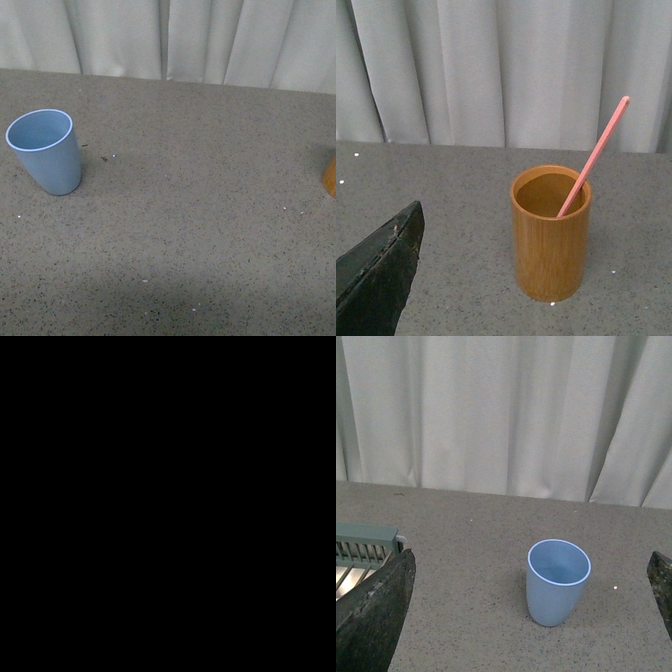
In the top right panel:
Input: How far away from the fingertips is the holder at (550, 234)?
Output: 0.233 meters
